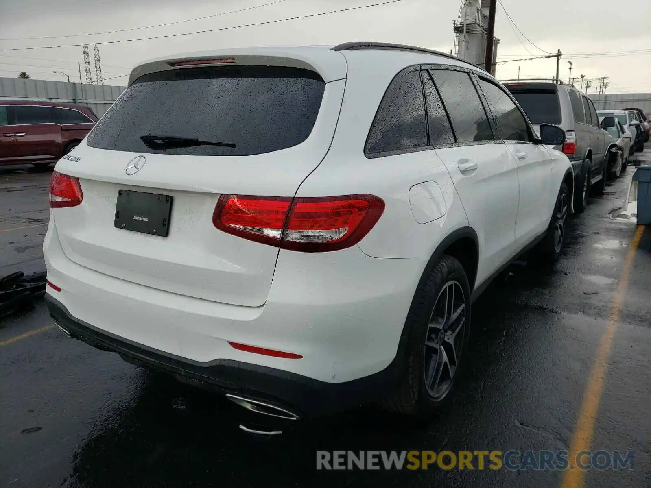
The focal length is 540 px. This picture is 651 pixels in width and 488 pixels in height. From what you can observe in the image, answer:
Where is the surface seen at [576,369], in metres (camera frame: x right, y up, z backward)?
(1.59, -0.80, -3.43)

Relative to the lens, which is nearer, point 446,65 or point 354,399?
point 354,399

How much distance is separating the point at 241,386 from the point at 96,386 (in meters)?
1.52

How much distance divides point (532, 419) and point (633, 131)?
1965 cm

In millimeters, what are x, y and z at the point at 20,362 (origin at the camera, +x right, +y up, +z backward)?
(-1980, -767, -3504)

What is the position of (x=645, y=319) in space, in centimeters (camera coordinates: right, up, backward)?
(253, -60, -427)

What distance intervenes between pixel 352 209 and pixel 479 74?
2320 mm

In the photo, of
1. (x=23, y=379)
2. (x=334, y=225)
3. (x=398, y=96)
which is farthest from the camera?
(x=23, y=379)

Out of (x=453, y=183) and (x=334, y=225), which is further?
(x=453, y=183)

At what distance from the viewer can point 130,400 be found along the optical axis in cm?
305

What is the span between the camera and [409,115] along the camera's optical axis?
269 centimetres

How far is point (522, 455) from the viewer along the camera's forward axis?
8.50 ft

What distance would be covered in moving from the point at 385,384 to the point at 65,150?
52.0 feet

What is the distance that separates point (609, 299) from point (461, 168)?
2.69 m

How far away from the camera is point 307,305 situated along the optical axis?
6.57 ft

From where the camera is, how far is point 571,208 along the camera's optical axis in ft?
19.9

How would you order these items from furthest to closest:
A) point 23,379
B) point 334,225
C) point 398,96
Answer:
point 23,379, point 398,96, point 334,225

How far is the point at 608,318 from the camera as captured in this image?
4.29m

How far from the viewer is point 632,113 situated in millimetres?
23359

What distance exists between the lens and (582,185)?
8500 millimetres

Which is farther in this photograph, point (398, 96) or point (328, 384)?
point (398, 96)

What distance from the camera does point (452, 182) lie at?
9.11ft

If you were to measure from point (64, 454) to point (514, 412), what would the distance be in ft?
7.59
